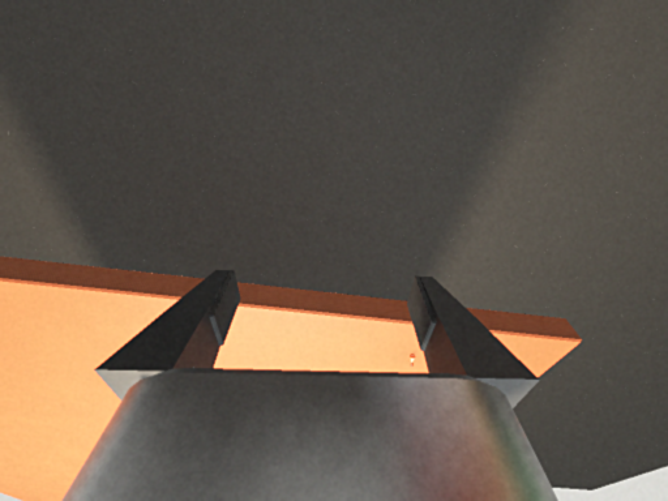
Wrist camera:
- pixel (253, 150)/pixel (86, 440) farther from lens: pixel (253, 150)
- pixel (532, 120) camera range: 100.4 cm
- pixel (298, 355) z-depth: 30.5 cm
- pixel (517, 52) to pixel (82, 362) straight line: 130.8 cm
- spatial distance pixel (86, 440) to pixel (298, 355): 52.5 cm
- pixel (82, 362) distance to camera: 32.8 cm
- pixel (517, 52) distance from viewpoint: 88.2 cm
